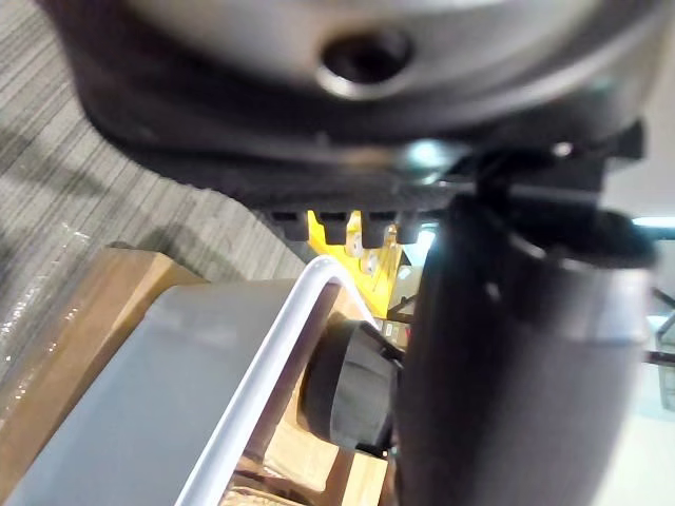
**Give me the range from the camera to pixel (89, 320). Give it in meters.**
Approx. 0.539 meters.

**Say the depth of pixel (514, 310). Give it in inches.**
Approx. 1.8 inches.

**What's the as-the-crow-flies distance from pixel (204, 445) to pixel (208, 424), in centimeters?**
Approx. 1.9 centimeters.

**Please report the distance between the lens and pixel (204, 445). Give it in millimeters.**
Approx. 308 millimeters.

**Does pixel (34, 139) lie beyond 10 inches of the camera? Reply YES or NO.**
YES.

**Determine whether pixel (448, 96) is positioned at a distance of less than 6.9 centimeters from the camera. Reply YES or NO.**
YES.

